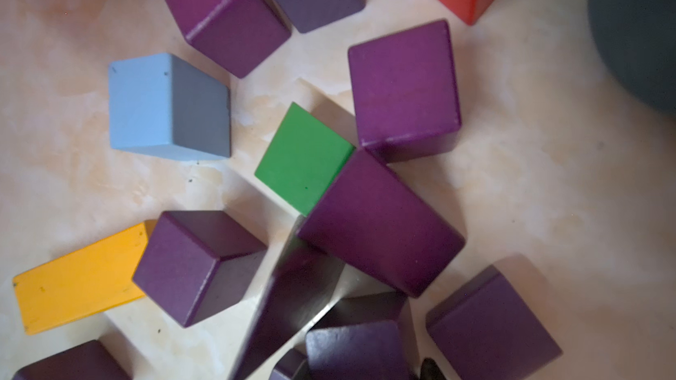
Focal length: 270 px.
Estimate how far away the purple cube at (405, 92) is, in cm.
7.5
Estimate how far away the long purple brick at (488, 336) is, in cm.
8.4
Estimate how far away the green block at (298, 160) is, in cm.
9.5
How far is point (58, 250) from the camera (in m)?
0.151
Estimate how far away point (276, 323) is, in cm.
6.7
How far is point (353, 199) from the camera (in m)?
0.074
